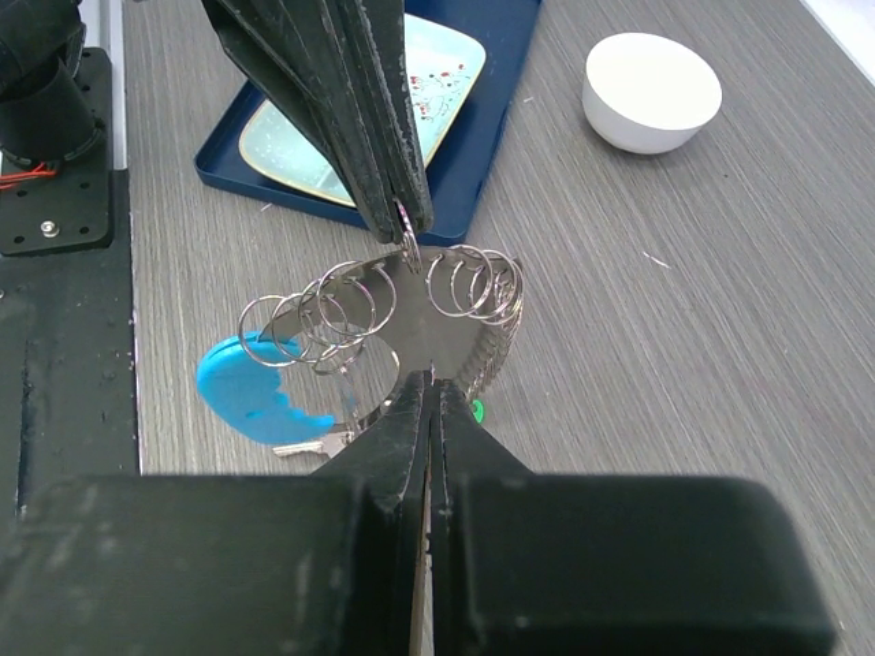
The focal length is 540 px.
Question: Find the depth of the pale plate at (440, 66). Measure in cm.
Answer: 46.3

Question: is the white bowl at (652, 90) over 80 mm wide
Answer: yes

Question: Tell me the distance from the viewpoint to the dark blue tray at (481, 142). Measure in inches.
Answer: 17.3

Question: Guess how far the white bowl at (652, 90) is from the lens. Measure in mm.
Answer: 456

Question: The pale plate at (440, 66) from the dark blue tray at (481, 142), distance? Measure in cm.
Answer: 8.5

